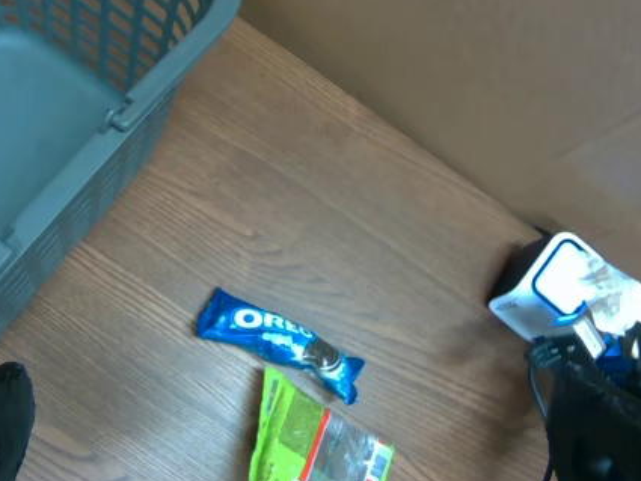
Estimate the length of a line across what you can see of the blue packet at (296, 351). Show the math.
Actual size ≈ 17.7 cm
Edge pixels: (206, 310), (355, 378)
Size in pixels = √((355 - 206)² + (378 - 310)²) = 164 px
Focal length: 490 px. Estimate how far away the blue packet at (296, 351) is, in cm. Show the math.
Distance from the camera = focal length · actual size / size in pixels = 490 · 17.7 / 164 = 52.9 cm
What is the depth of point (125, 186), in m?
0.519
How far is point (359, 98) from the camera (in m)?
0.693
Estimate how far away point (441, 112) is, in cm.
65.1
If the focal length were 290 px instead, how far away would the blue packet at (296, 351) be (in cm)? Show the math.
Distance from the camera = focal length · actual size / size in pixels = 290 · 17.7 / 164 = 31.3 cm
